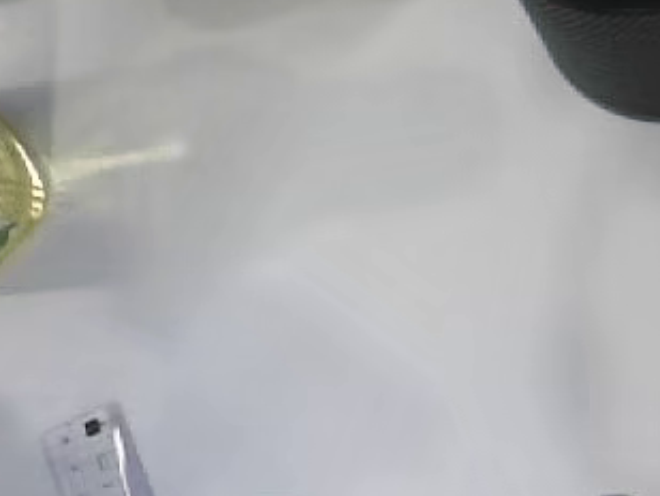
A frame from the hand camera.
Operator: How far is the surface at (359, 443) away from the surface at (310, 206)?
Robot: roughly 3 inches
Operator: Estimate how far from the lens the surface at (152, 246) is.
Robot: Its depth is about 14 inches.
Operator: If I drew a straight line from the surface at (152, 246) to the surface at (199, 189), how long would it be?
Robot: 1 inch or so.
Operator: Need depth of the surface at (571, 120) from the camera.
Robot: 12 inches.
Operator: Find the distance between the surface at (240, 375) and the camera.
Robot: 13 inches, roughly.
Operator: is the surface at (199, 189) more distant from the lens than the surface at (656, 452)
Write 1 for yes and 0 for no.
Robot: 1
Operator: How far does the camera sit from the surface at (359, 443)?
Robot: Close to 13 inches.
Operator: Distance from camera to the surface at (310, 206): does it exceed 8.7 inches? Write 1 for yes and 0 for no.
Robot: 1
